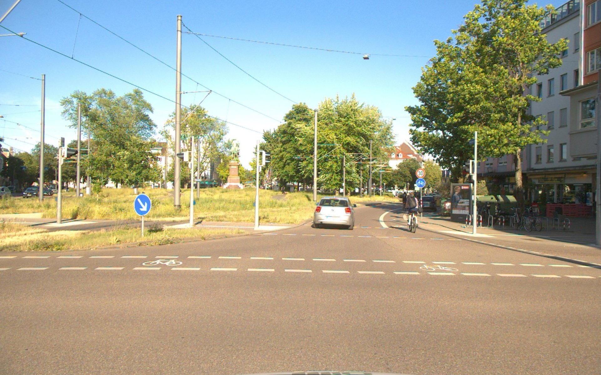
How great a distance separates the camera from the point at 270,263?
1054 centimetres

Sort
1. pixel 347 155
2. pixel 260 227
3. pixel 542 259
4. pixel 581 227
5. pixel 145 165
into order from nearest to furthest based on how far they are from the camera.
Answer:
pixel 542 259 < pixel 260 227 < pixel 581 227 < pixel 145 165 < pixel 347 155

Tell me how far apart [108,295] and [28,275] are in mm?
2602

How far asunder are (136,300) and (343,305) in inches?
108

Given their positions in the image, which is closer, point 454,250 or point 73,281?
point 73,281

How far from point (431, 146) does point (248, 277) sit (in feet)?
112

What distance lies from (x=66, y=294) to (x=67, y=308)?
3.31 ft

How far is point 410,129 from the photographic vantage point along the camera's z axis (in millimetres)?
43032

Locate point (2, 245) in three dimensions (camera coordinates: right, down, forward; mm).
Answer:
(-7620, 1466, 12738)

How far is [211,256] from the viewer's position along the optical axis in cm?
1146

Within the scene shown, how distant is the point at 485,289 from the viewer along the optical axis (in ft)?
26.8

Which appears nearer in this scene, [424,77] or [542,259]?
[542,259]

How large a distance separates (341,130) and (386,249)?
66.3m

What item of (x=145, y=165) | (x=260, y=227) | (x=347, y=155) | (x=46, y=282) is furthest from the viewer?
(x=347, y=155)

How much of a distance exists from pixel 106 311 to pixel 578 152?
32.5 meters

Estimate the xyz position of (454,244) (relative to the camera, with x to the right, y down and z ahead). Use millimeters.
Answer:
(4919, 1902, 16733)

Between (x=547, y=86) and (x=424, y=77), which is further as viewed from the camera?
(x=547, y=86)

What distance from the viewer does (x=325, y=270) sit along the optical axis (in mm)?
9770

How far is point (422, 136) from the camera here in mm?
40528

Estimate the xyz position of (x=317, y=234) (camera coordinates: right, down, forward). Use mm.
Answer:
(462, 1789, 19095)

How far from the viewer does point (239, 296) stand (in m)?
7.06

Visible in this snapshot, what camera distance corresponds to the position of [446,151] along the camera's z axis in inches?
1560

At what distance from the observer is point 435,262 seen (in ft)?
38.1
